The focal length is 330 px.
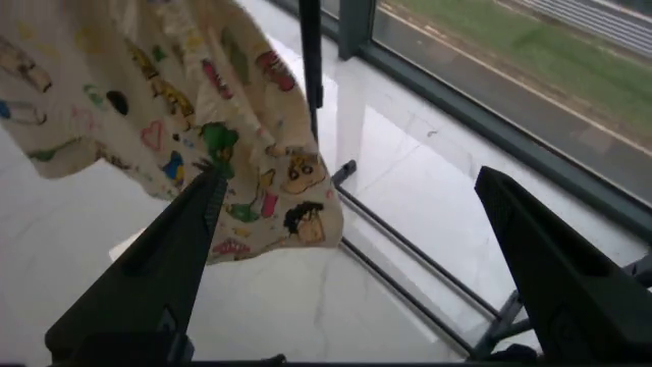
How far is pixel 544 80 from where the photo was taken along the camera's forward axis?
1.139 meters

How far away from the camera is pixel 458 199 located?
1.270m

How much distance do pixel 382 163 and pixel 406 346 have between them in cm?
68.9

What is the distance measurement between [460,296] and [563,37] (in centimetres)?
88.2

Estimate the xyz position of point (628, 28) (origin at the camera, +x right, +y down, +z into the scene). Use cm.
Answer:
(83.3, -41.8, 88.2)

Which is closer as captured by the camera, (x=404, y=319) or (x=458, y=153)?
(x=404, y=319)

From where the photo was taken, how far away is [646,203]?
1166 mm

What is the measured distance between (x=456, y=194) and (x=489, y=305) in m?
0.421

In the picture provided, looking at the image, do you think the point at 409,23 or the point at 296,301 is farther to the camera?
the point at 409,23

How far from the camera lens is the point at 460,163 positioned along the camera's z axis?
1361 mm

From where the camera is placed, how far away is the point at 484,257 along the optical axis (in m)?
1.143

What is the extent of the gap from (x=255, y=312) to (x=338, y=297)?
27.8cm

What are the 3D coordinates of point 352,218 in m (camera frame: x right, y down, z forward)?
(0.115, 0.137, 1.236)

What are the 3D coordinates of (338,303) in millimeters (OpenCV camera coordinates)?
(54, 401, 1085)

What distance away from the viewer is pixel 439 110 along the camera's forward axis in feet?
5.018

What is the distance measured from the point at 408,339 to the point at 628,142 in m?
0.984

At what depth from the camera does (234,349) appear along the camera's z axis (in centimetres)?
100.4

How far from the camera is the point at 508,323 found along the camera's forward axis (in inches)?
38.65

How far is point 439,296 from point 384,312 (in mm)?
192

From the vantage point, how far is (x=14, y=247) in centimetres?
115.1

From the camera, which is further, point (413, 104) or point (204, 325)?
point (413, 104)
